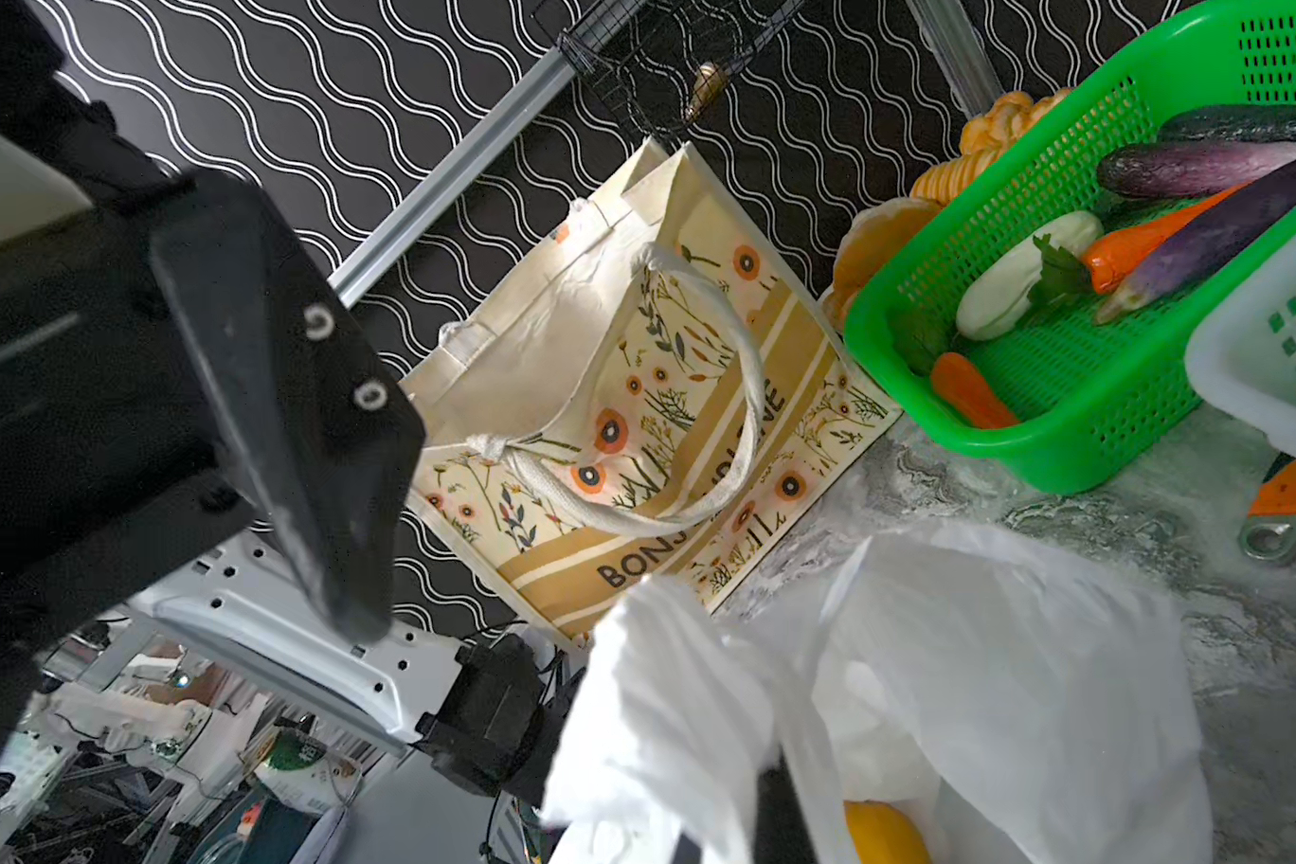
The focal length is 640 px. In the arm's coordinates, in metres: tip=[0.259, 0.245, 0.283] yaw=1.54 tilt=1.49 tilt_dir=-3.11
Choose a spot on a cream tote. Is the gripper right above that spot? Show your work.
Cream tote: pixel (652, 353)
Spot straight below the gripper: (734, 773)
Offset right in the image: about -0.121 m
Offset up in the image: about 0.352 m
Image right, in the arm's axes = (cos(yaw), sin(yaw)) = (cos(1.54), sin(1.54)) = (0.031, 1.000)
Image up, in the arm's axes = (-sin(yaw), cos(yaw)) = (-1.000, 0.031)
Move = offset right * image right + offset up * image up = -0.121 * (0.031, 1.000) + 0.352 * (-1.000, 0.031) = (-0.356, -0.110) m
Target = tip + move = (0.259, 0.245) + (-0.356, -0.110) = (-0.097, 0.135) m
Distance to move = sqrt((-0.356)^2 + (-0.110)^2) = 0.373 m
Lined up (within 0.02 m)? 0.373 >= 0.02, so no
